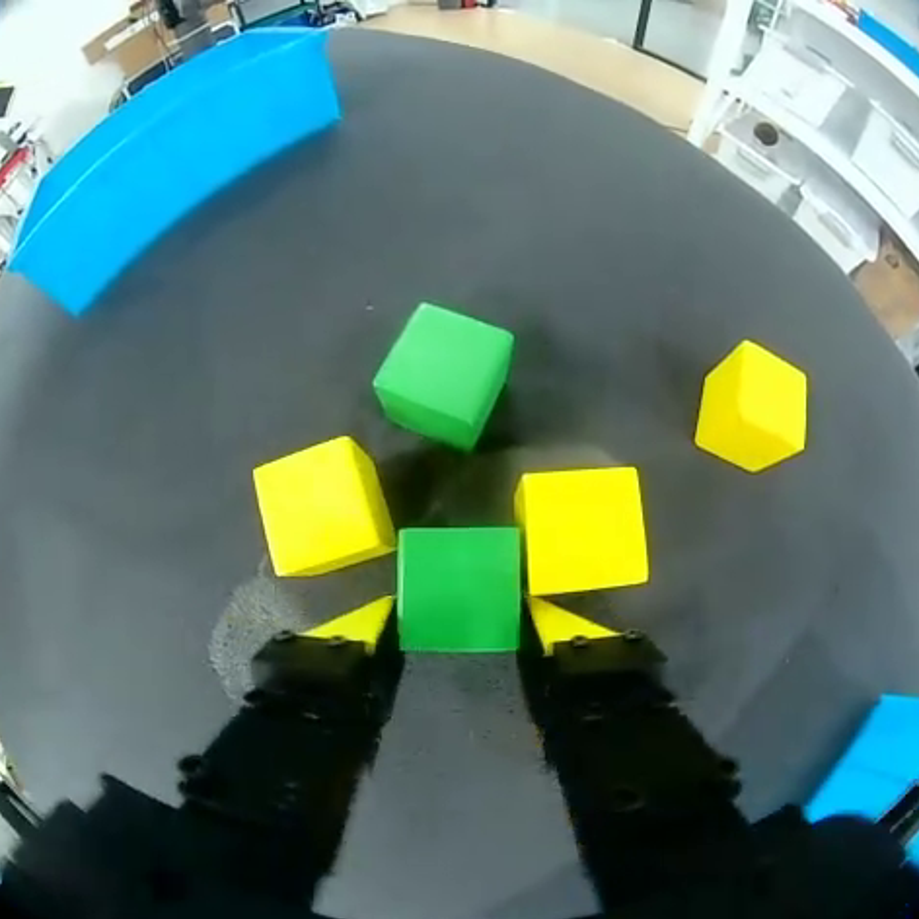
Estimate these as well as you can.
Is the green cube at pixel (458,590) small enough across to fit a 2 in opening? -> yep
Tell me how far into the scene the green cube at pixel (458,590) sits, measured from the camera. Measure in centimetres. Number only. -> 9.1
